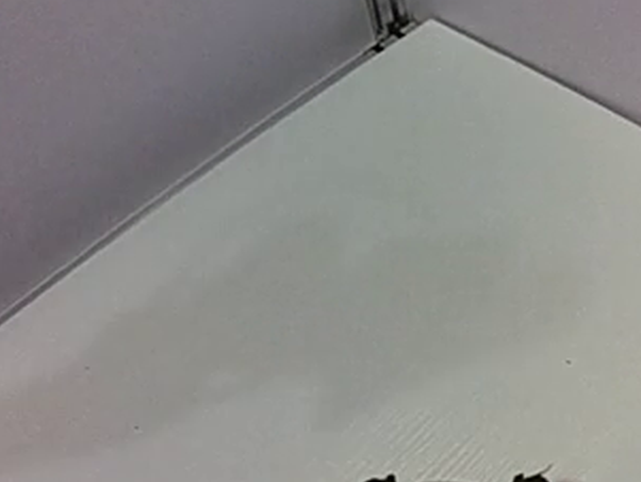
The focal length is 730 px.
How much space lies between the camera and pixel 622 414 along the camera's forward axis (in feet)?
1.354

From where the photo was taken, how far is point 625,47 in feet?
1.671

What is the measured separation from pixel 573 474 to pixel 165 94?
19.13 inches

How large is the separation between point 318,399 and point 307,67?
397mm

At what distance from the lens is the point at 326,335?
0.514m

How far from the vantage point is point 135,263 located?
61.0 cm

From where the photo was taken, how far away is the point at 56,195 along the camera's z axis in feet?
2.155

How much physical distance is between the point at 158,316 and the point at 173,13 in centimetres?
26.8

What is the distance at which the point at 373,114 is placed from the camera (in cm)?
64.2

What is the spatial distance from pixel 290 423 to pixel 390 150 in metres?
0.249

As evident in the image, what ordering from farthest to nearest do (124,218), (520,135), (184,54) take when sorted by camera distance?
(124,218)
(184,54)
(520,135)

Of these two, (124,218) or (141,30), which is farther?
(124,218)

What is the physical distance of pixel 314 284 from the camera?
0.545 metres

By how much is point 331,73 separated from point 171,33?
206mm

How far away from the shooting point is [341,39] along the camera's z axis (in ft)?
2.501

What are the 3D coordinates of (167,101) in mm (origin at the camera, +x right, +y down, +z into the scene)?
(-148, -129, 675)

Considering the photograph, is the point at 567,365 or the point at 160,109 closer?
the point at 567,365

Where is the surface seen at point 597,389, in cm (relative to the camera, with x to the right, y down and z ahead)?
(17.0, 9.7, 43.0)

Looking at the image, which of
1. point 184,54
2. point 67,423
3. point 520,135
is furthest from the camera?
point 184,54

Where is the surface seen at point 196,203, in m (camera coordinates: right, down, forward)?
(-0.108, -0.031, 0.633)

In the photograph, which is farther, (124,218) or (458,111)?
(124,218)

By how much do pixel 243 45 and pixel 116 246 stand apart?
0.758ft

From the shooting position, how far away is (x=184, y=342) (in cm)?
54.4
